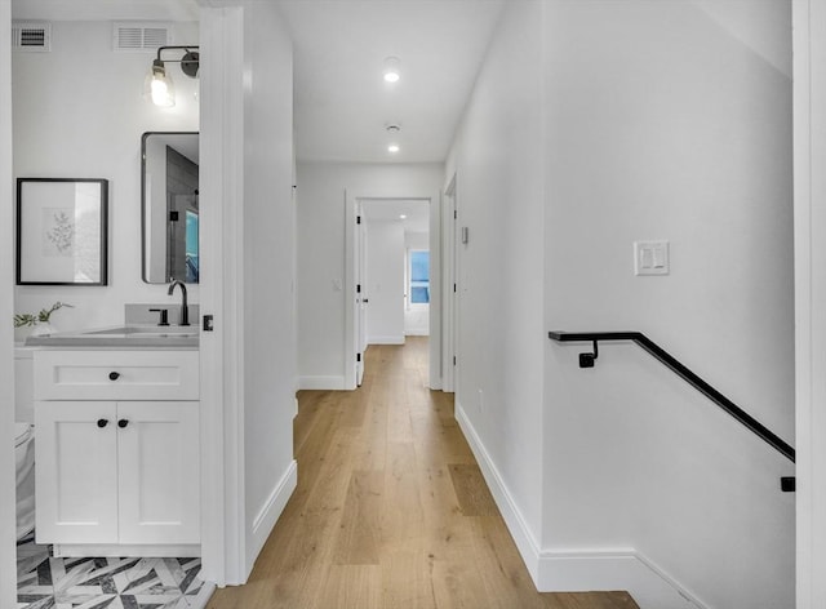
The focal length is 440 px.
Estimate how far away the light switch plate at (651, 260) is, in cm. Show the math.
Edge pixels: (633, 258), (669, 258)
Actual size ≈ 12.1 cm
Apparent size = 669 - 633 = 36 px
Distance = focal length * actual size / apparent size = 440 * 12.1 / 36 = 147.9 cm
